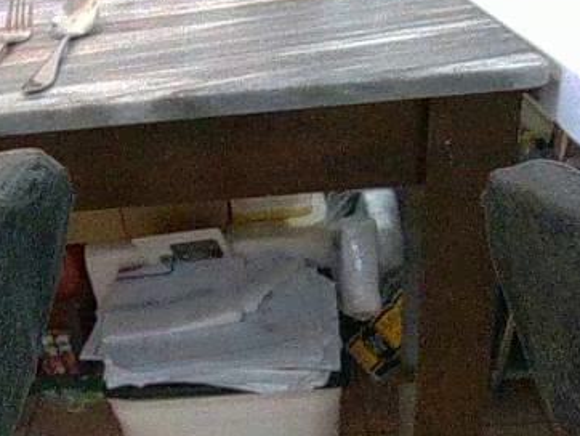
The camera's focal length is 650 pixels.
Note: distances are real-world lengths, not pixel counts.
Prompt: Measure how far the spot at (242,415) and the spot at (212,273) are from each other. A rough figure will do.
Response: Around 20 centimetres.

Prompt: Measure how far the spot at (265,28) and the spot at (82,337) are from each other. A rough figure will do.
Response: Around 76 centimetres.

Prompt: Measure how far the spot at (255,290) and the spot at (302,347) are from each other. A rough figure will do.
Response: Around 11 centimetres.

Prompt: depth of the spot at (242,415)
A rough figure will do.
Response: Around 88 centimetres.

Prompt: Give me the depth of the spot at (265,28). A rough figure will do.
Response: Around 50 centimetres.

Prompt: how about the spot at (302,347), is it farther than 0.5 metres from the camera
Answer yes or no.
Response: Yes.

